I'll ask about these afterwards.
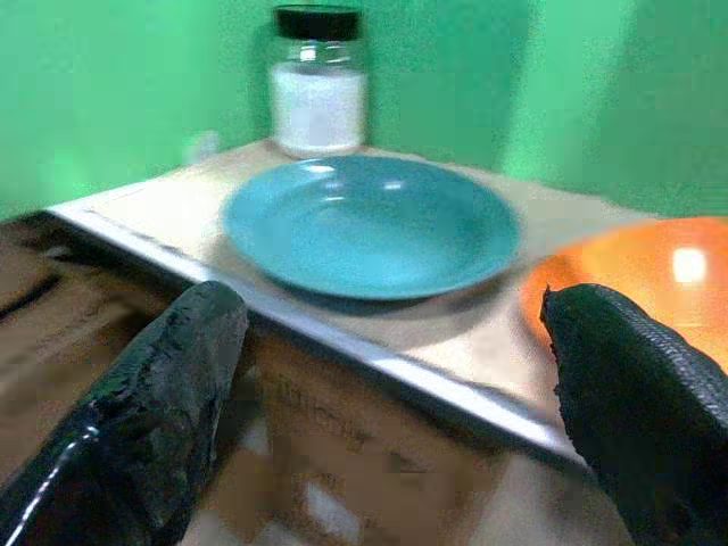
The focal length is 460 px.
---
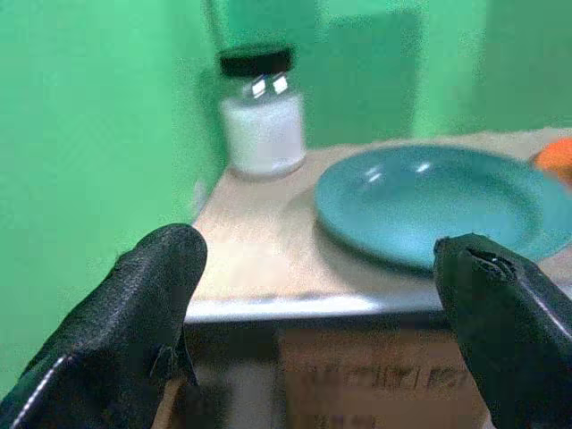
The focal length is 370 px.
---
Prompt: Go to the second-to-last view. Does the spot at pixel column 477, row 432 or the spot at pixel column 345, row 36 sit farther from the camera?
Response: It would be the spot at pixel column 345, row 36.

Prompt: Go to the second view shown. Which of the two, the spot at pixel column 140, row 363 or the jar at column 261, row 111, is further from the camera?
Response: My answer is the jar at column 261, row 111.

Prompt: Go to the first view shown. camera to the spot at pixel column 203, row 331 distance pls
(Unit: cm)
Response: Roughly 8.0 centimeters.

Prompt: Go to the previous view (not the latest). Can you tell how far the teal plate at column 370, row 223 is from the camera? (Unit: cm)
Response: It's roughly 38.4 centimeters from the lens.

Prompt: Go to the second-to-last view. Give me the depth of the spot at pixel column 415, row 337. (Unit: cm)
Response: Roughly 27.7 centimeters.

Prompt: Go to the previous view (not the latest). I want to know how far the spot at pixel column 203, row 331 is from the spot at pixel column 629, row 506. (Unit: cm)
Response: Estimated: 7.5 centimeters.

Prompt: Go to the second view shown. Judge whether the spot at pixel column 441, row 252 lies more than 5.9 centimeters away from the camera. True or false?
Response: true

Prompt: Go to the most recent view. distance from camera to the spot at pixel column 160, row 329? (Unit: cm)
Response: The spot at pixel column 160, row 329 sits about 7.4 centimeters away.

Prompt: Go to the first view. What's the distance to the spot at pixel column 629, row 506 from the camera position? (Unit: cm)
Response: Its depth is about 7.3 centimeters.

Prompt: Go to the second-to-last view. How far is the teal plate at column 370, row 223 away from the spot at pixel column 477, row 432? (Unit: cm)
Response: roughly 19.8 centimeters

